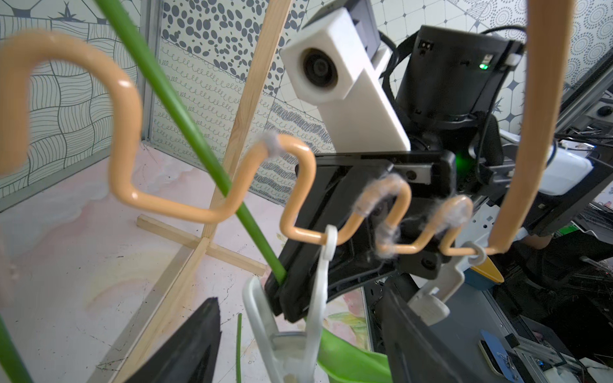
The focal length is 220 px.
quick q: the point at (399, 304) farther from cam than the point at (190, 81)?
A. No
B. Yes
A. No
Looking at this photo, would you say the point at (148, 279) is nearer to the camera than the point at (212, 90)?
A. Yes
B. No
A. Yes
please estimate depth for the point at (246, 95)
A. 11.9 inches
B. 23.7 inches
A. 11.9 inches
